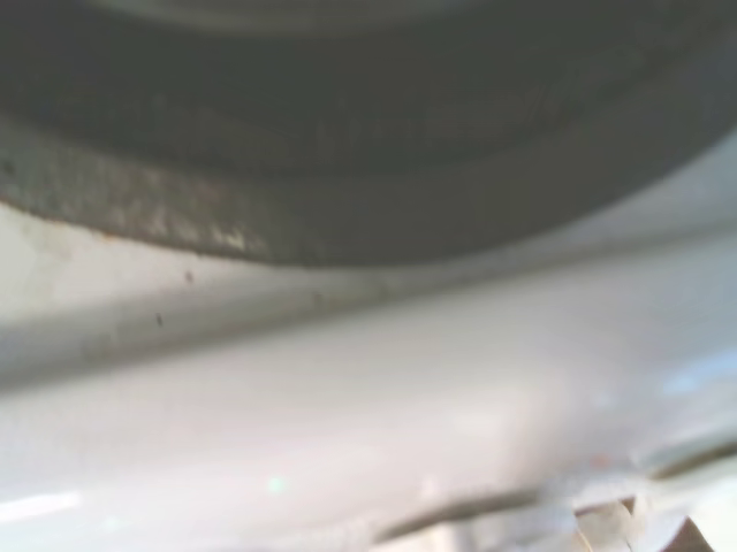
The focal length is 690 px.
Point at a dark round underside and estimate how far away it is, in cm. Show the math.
Position in the image: (464, 132)
Opposite edges: (368, 34), (368, 265)
Size in pixels = 265 - 34 = 231 px
True size ≈ 4.0 cm
Distance = focal length * true size / size in pixels = 690 * 4.0 / 231 = 11.9 cm
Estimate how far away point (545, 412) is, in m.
0.112
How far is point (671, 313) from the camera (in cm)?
11.1
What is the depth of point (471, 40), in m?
0.119
